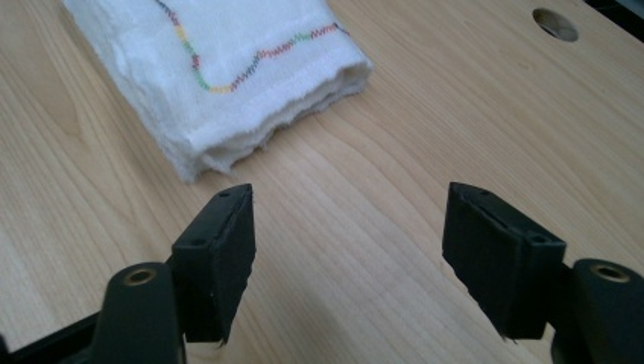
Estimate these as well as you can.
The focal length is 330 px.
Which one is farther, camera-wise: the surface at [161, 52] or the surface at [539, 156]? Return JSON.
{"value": "surface at [539, 156]"}
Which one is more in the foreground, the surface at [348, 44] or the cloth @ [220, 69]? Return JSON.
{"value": "cloth @ [220, 69]"}
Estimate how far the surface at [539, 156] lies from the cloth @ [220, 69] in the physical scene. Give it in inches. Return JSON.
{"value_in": 8.2}
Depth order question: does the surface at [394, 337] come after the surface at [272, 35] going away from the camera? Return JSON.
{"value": false}
